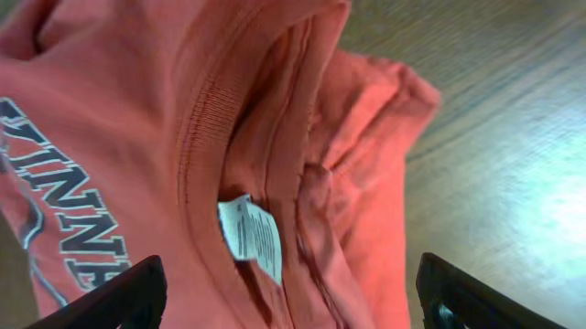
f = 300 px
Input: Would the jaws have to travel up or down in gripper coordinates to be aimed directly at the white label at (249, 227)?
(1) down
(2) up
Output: 1
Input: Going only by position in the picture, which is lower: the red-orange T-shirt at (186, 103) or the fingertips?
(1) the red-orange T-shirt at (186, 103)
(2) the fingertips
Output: 2
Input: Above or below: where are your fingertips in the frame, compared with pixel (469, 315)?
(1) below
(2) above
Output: 2
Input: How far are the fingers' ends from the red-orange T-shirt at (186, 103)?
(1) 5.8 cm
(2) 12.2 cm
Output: 2
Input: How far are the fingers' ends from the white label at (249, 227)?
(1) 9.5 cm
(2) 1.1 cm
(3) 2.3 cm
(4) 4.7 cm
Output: 1
